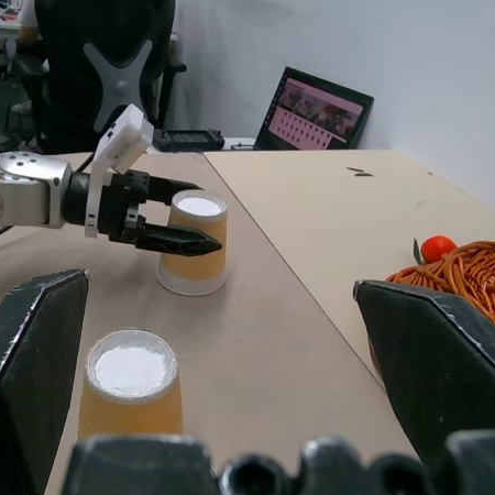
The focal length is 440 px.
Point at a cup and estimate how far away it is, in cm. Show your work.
Location: (131, 396)
Endpoints: (84, 384), (178, 380)
Size in pixels = sqrt((178 - 84)^2 + (384 - 380)^2) = 94 px
True size: about 4.9 cm
Distance = focal length * true size / size in pixels = 440 * 4.9 / 94 = 22.9 cm
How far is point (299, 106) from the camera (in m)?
1.05
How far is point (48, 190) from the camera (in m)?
0.36
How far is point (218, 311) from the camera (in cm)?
41.3
